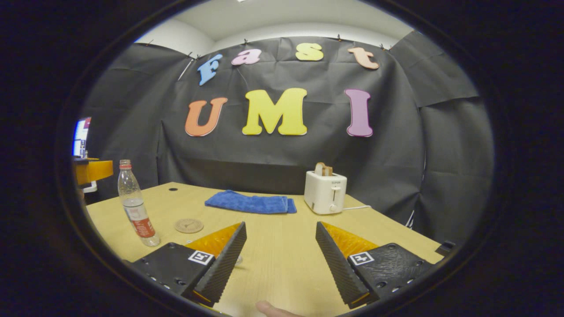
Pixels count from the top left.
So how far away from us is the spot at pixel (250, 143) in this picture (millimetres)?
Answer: About 804 millimetres.
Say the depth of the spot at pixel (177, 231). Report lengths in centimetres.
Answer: About 30.8 centimetres.
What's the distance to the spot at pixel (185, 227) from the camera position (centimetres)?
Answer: About 33.7 centimetres.
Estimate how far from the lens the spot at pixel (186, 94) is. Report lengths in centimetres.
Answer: About 86.5 centimetres.
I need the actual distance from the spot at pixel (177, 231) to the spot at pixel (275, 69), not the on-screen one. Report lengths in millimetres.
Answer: About 1113 millimetres.
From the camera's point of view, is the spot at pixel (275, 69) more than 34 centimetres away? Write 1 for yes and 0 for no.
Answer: 1
